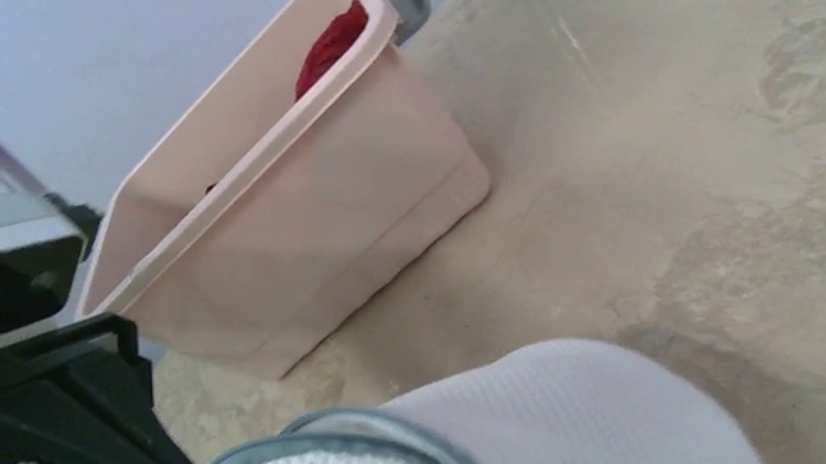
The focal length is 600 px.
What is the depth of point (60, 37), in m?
0.543
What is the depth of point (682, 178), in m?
0.334
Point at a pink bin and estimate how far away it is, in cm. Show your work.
Position in the image: (346, 180)
Edge pixels: (149, 336), (413, 73)
Apparent span = √((413 − 149)² + (336 − 73)²) = 373 px
Real span ≈ 24.4 cm
Distance = focal length × real span ÷ apparent span = 600 × 24.4 ÷ 373 = 39.2 cm
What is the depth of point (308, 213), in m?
0.379
